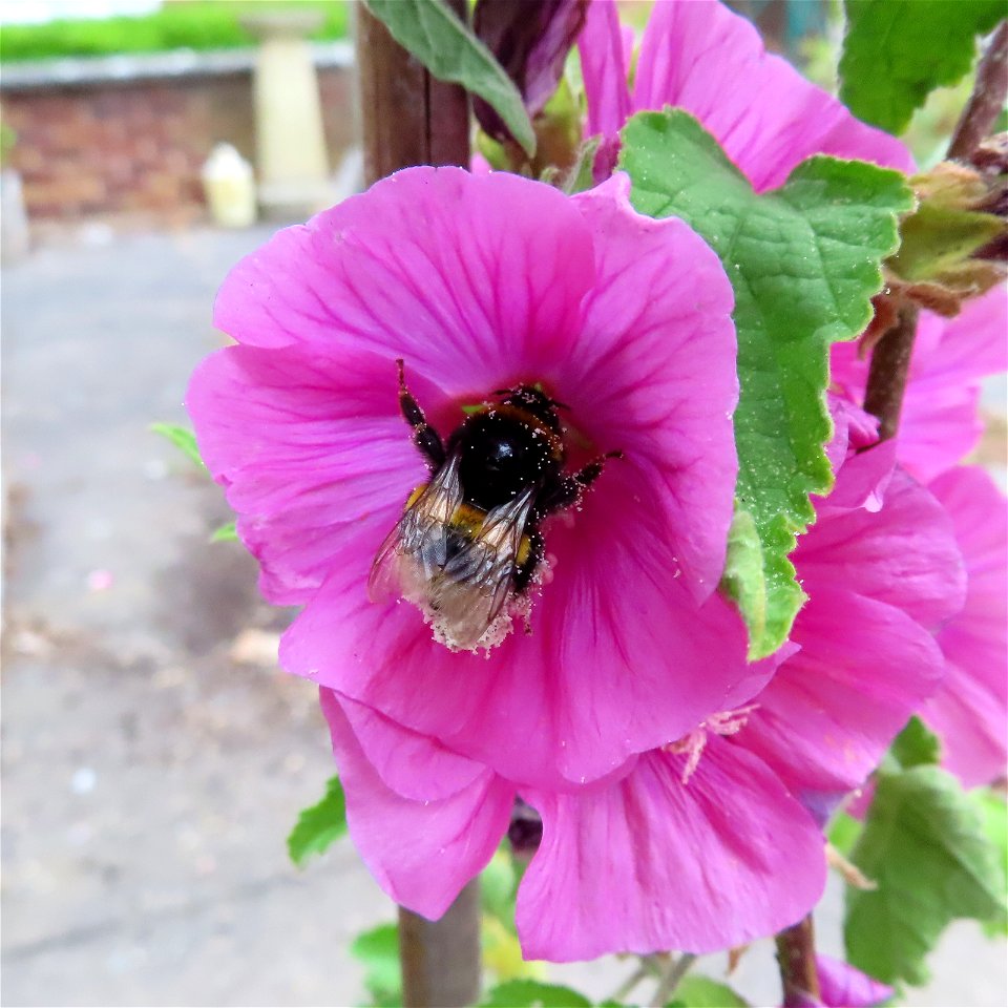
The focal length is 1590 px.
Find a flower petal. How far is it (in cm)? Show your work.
Position in the image: (663, 371)
Opposite edges: (622, 172), (707, 594)
Span in the image = √((707 − 622)² + (594 − 172)²) = 430 px
Real span ≈ 3.0 cm
Distance from the camera = focal length × real span ÷ span in the image = 1590 × 3.0 ÷ 430 = 11.1 cm
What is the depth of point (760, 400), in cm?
11.1
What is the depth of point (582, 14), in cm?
14.0
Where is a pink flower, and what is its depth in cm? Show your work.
Position in the image: (706, 780)
Opposite edges: (422, 911), (958, 591)
Span in the image = √((958 − 422)² + (911 − 591)²) = 624 px
Real span ≈ 5.2 cm
Distance from the camera = focal length × real span ÷ span in the image = 1590 × 5.2 ÷ 624 = 13.2 cm
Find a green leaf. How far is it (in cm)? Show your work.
Position in the image: (776, 323)
Opposite edges: (692, 118), (784, 638)
Span in the image = √((784 − 692)² + (638 − 118)²) = 528 px
Real span ≈ 3.8 cm
Distance from the camera = focal length × real span ÷ span in the image = 1590 × 3.8 ÷ 528 = 11.4 cm
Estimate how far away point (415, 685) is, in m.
0.13
